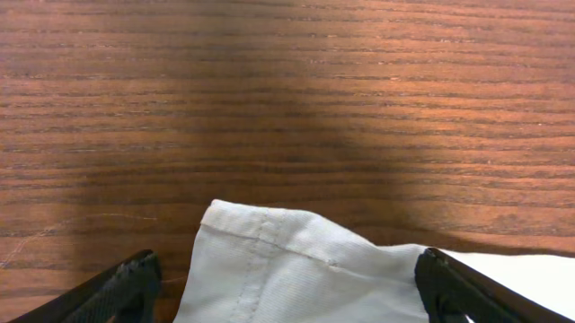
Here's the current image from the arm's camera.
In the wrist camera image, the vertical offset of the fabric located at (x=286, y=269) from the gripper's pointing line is 0.6cm down.
